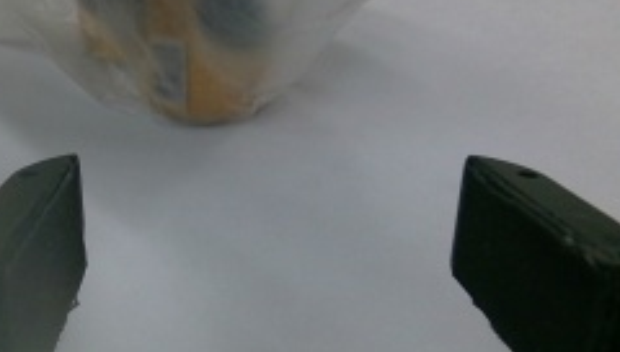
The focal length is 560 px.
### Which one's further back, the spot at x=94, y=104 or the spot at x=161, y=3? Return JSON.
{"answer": "spot at x=94, y=104"}

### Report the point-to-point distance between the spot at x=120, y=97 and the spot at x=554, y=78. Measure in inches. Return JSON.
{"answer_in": 8.2}

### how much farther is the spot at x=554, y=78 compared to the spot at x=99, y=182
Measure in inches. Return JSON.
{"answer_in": 2.8}

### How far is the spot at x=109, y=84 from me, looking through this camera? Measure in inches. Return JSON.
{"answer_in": 9.9}

